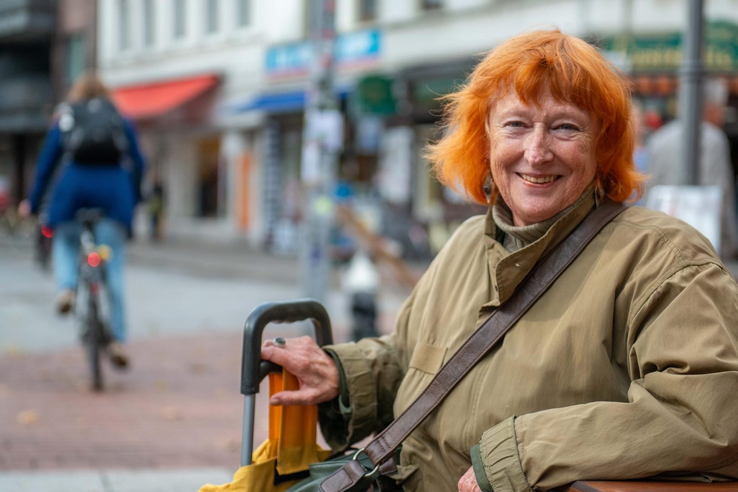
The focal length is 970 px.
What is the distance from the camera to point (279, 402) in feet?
7.77

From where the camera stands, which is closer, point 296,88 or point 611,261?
point 611,261

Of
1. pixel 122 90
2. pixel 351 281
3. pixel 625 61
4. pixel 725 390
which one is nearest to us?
pixel 725 390

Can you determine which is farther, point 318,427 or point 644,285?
point 318,427

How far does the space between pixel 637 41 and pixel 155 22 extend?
1786 centimetres

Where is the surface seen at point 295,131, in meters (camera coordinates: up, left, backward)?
(2.64, 1.69, -22.44)

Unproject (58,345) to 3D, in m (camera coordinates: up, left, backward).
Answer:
(-0.83, 2.57, -8.05)

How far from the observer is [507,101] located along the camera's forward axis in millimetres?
2248

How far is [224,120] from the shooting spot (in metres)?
24.8

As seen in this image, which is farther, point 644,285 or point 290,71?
point 290,71

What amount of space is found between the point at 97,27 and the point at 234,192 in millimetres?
9494

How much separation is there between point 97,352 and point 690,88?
3856 mm

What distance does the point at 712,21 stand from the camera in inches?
551

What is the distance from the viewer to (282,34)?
22797 millimetres

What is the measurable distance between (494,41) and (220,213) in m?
11.2

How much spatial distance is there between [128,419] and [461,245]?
3.47 meters

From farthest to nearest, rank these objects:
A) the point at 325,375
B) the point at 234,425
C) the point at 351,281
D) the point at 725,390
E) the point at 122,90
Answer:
1. the point at 122,90
2. the point at 351,281
3. the point at 234,425
4. the point at 325,375
5. the point at 725,390

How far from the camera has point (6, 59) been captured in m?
39.6

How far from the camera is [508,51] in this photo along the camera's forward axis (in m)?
2.21

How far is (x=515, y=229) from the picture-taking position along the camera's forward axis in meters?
2.22

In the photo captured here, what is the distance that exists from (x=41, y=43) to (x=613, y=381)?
40.1 metres

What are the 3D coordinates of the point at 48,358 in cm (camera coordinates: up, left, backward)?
(-86, 243, -736)

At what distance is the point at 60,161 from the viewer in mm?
6609
